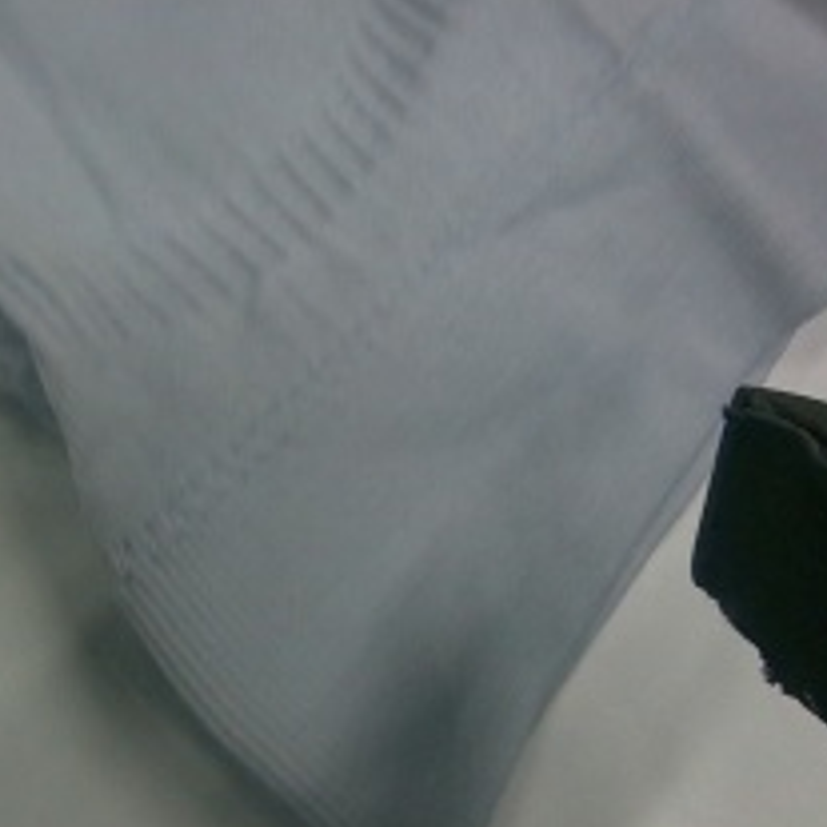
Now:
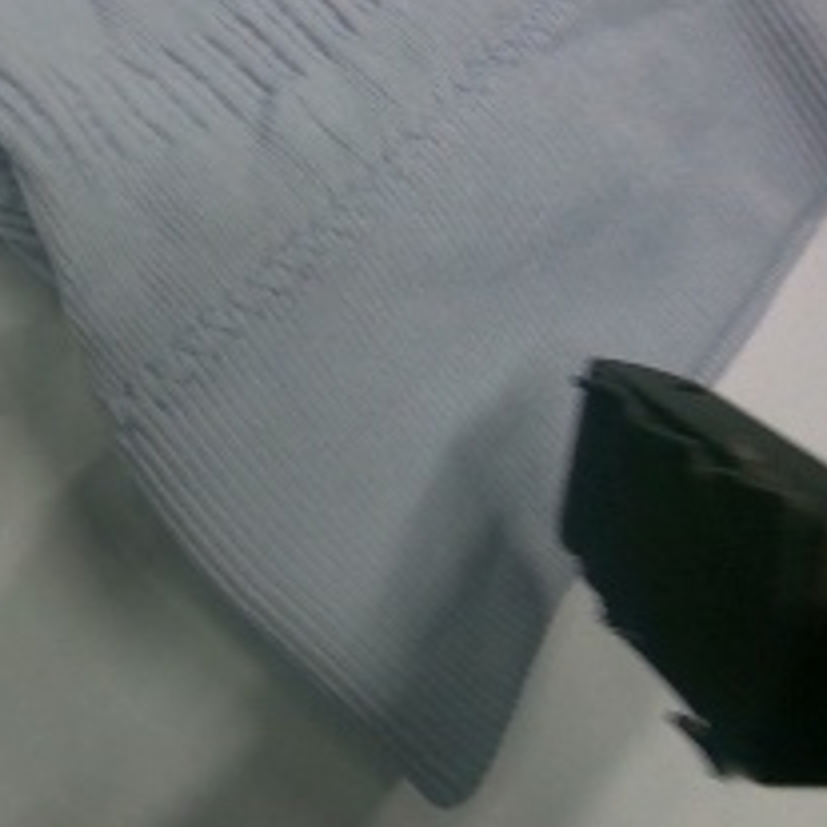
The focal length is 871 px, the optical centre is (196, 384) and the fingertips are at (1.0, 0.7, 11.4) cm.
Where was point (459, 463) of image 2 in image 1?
[430, 610]
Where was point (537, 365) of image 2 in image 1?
[501, 516]
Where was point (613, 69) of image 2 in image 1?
[565, 244]
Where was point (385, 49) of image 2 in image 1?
[358, 233]
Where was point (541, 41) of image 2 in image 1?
[499, 222]
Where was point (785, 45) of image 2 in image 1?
[723, 218]
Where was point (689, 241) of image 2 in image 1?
[642, 396]
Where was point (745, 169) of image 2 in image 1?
[693, 328]
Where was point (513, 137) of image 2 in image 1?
[475, 309]
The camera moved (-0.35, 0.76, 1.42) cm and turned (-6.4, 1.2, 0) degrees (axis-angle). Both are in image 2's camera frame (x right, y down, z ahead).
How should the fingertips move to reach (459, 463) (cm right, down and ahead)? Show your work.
In image 1: (430, 610)
Lens distortion: small
Corrected for the turn = (430, 610) rotated by (6.4, -1.2, 0) degrees = (406, 508)
Parallax in x = 406 − 459 = -53 px
Pixels from centre = 406 − 196 = 210 px
Depth = (focal length × move right − pixels from centre × move ahead) ÷ parallax = (871 × (-0.35) − 210 × 1.42) ÷ (-53) = (-304.85 − 298.2) ÷ (-53) = -603.05 ÷ (-53) = 11.4 cm
Right of the camera = (x − centre x) × depth ÷ focal length = (459 − 196) × 11.4 ÷ 871 = 3.4 cm
Down from the camera = (y − centre y) × depth ÷ focal length = (463 − 384) × 11.4 ÷ 871 = 1.0 cm
From the fingertips = (right, down, depth) − fingertips = (3.4, 1.0, 11.4) − (1.0, 0.7, 11.4) = (2.4, 0.3, 0.0) cm
Between the fingers? maybe
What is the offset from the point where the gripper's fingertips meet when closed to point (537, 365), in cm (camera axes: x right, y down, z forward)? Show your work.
In image 1: (501, 516)
Lens distortion: small
Corrected for the turn = (501, 516) rotated by (6.4, -1.2, 0) degrees = (478, 417)
Parallax in x = 478 − 537 = -59 px
Pixels from centre = 478 − 196 = 282 px
Depth = (focal length × move right − pixels from centre × move ahead) ÷ parallax = (871 × (-0.35) − 282 × 1.42) ÷ (-59) = (-304.85 − 400.44) ÷ (-59) = -705.29 ÷ (-59) = 12.0 cm
Right of the camera = (x − centre x) × depth ÷ focal length = (537 − 196) × 12.0 ÷ 871 = 4.7 cm
Down from the camera = (y − centre y) × depth ÷ focal length = (365 − 384) × 12.0 ÷ 871 = -0.3 cm
From the fingertips = (right, down, depth) − fingertips = (4.7, -0.3, 12.0) − (1.0, 0.7, 11.4) = (3.7, -1.0, 0.6) cm
Between the fingers? maybe
